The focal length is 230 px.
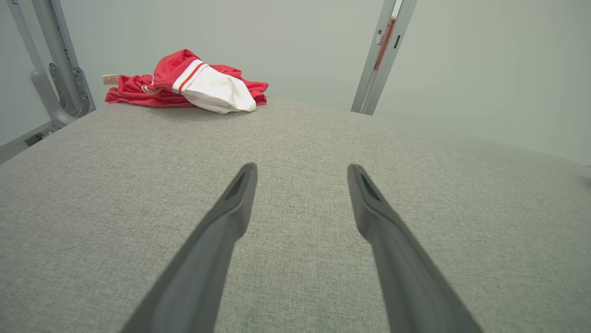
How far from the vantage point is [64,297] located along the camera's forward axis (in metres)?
0.143

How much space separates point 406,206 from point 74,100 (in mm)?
1114

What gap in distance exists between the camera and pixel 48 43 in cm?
67.6

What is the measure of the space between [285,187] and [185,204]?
98 mm

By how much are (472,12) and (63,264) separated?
0.909 meters

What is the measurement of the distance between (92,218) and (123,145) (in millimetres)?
107

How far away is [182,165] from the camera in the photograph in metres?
0.248

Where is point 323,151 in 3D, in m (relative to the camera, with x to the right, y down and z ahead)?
(0.039, -0.010, 0.303)

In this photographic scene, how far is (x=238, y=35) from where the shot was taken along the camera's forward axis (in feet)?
2.220

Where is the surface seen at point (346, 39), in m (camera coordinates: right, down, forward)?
(0.152, -0.354, 0.659)

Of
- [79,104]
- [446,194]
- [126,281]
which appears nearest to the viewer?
[126,281]

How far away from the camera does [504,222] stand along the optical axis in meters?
0.248

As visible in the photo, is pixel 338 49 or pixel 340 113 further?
pixel 338 49

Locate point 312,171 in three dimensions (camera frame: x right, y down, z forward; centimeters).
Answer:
(2.1, 1.4, 26.7)

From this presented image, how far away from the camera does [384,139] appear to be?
36.2 centimetres

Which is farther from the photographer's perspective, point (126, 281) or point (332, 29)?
point (332, 29)

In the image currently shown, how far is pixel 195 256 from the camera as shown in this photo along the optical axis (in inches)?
2.47

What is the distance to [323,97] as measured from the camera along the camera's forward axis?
2.508ft

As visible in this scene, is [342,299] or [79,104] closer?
[342,299]

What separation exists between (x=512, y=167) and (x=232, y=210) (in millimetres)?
481

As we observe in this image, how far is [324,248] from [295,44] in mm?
644

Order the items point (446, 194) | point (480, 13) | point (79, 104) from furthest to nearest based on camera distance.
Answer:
point (79, 104), point (480, 13), point (446, 194)

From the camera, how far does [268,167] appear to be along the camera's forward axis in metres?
0.262
